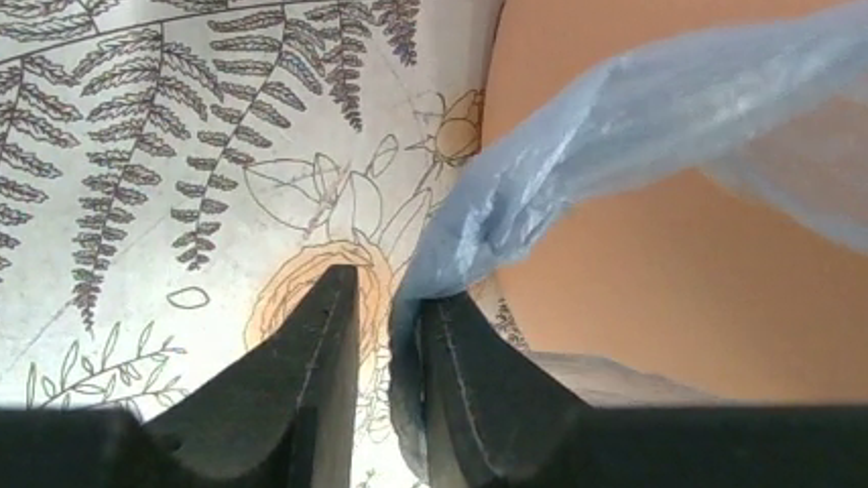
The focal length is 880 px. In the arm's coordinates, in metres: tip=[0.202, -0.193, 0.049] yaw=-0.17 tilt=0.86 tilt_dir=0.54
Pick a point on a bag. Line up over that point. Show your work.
Bag: at (840, 94)
Where the gripper would land: (263, 205)
Gap right in the picture ≈ 0.056 m
Gap up in the picture ≈ 0.032 m
Picture right, in the arm's axes = (cos(yaw), sin(yaw)) = (cos(-0.17), sin(-0.17)) = (0.986, -0.169)
Picture up, in the arm's axes = (-sin(yaw), cos(yaw)) = (0.169, 0.986)
Move = gap right · picture right + gap up · picture up = 0.056 · (0.986, -0.169) + 0.032 · (0.169, 0.986) = (0.061, 0.022) m
Goal = tip + move = (0.202, -0.193) + (0.061, 0.022) = (0.263, -0.171) m
Length of the move = √(0.061² + 0.022²) = 0.065 m
Lined up already (within 0.02 m)? 0.065 ≥ 0.02, so no
